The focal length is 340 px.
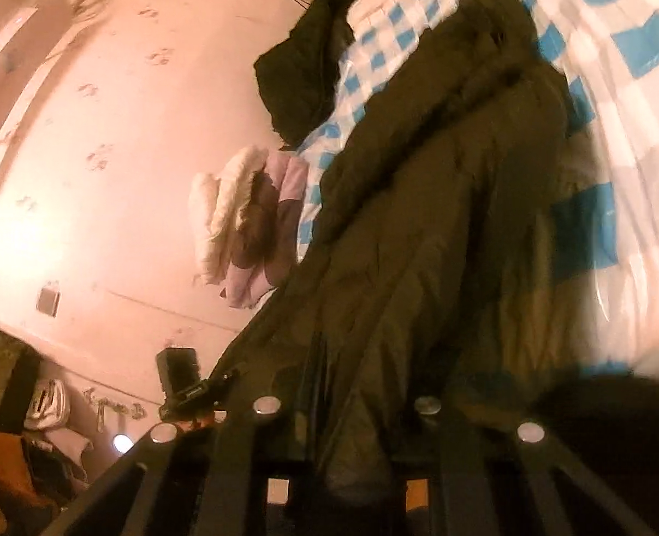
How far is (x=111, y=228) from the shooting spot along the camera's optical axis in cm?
96.7

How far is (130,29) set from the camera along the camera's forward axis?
1063mm

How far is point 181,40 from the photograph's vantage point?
112.7cm

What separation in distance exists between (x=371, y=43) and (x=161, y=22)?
1105 millimetres

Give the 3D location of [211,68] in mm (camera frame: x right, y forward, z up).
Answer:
(-501, 1152, 816)

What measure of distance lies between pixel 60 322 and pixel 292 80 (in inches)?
45.31

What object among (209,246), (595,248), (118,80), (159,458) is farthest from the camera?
(118,80)

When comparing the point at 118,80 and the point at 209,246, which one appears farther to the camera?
the point at 118,80

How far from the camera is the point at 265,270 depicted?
81.0 cm

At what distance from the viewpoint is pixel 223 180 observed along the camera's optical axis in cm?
83.4

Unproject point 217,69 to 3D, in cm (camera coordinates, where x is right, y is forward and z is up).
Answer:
(-47.6, 115.9, 81.4)

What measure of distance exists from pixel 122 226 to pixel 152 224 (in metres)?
0.113

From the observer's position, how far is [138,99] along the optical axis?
1.050m

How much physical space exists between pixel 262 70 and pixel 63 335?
116.6 cm

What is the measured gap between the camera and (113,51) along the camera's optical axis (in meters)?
1.033

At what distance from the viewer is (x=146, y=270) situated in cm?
99.4

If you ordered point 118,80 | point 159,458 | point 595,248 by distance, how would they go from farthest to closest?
point 118,80
point 595,248
point 159,458

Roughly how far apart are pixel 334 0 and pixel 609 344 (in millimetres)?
1203

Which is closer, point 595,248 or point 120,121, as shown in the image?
point 595,248

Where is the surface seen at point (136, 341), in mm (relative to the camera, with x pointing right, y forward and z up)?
(-634, 952, -242)

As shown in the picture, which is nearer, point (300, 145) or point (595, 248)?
point (595, 248)

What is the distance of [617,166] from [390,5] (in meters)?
0.874

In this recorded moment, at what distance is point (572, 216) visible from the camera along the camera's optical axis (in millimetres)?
170
